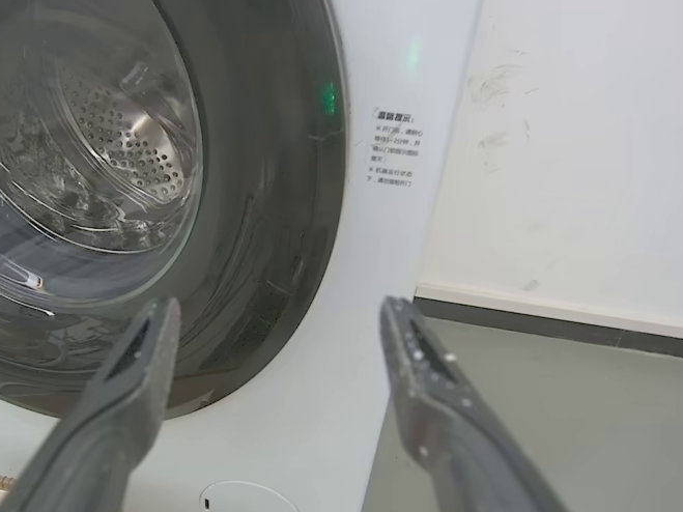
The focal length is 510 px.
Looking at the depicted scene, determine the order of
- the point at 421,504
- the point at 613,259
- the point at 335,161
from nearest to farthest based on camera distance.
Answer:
1. the point at 335,161
2. the point at 421,504
3. the point at 613,259

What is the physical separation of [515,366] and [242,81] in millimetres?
852

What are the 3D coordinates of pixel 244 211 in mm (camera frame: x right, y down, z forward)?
(-63, -29, 326)

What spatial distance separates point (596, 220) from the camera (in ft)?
3.139

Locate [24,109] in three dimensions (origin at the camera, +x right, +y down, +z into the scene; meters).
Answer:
(-0.277, -0.130, 0.417)

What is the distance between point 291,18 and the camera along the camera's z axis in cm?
26.3

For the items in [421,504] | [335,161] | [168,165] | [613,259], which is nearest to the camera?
[335,161]

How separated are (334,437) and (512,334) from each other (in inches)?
27.90

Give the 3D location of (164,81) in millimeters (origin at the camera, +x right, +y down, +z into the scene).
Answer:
(-130, -129, 368)

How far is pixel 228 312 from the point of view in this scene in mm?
357

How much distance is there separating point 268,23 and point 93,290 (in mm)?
279

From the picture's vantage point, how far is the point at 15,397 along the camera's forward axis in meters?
0.438

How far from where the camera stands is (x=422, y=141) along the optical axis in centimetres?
33.4

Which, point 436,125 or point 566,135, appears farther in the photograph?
point 566,135

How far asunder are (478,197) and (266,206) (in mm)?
730

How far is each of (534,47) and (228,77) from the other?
706 mm

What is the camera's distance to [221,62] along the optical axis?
0.954 feet

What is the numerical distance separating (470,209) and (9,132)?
77.9cm

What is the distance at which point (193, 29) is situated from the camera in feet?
0.945

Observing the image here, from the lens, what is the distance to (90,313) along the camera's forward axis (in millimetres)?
414

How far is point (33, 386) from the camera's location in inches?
16.89

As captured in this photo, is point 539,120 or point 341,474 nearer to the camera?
point 341,474

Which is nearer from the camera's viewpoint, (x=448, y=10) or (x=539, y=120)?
(x=448, y=10)
